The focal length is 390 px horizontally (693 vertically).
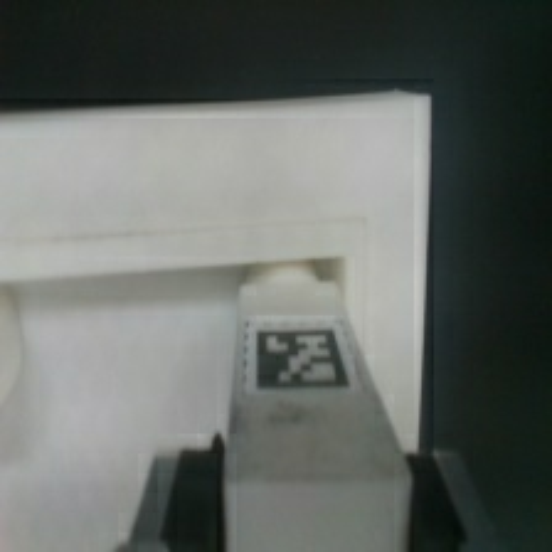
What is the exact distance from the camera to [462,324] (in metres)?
0.162

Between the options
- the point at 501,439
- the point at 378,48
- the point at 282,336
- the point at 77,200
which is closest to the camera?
the point at 282,336

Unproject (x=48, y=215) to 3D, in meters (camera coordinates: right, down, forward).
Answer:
(-0.068, -0.009, 0.115)

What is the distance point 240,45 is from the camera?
0.139 meters

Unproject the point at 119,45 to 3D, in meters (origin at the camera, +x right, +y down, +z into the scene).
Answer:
(-0.055, -0.044, 0.135)

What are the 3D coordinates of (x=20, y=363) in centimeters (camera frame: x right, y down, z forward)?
(-9.9, 2.0, 14.9)

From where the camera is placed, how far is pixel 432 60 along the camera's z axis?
14.5 centimetres

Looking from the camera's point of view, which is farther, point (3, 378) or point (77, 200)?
point (3, 378)

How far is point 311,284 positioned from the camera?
123mm

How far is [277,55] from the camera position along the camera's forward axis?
0.141m

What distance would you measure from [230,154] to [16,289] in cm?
9.2

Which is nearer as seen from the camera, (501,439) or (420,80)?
(420,80)

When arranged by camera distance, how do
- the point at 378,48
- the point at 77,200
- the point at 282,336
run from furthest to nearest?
the point at 378,48
the point at 77,200
the point at 282,336

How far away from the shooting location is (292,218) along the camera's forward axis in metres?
0.120

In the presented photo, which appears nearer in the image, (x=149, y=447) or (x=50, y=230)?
(x=50, y=230)

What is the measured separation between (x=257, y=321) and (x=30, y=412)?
111 millimetres

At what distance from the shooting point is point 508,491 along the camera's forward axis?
176 millimetres

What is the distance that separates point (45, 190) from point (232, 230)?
0.179 feet

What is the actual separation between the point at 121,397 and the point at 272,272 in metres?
0.078

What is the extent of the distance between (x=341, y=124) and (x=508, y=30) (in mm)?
78

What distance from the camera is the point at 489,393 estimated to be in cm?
16.8

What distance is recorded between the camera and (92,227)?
0.116 m

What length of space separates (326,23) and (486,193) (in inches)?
2.92
